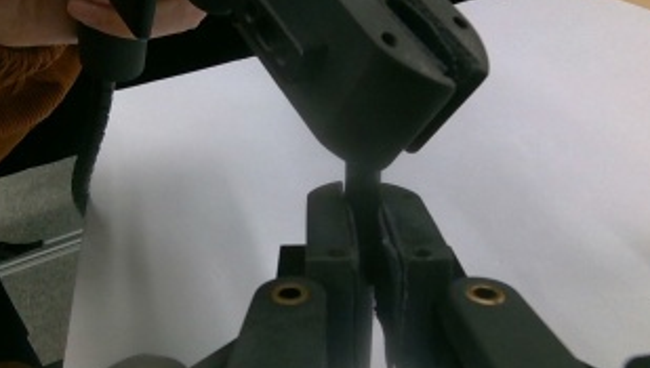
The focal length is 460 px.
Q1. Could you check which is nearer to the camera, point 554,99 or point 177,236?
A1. point 177,236

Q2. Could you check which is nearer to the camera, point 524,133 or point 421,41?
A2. point 421,41

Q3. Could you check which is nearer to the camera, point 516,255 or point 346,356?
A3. point 346,356

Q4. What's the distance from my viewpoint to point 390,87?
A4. 2.9 inches

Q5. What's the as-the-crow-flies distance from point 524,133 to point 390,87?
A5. 10.5 inches

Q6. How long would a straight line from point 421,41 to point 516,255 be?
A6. 7.3 inches

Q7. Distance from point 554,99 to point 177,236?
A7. 10.9 inches

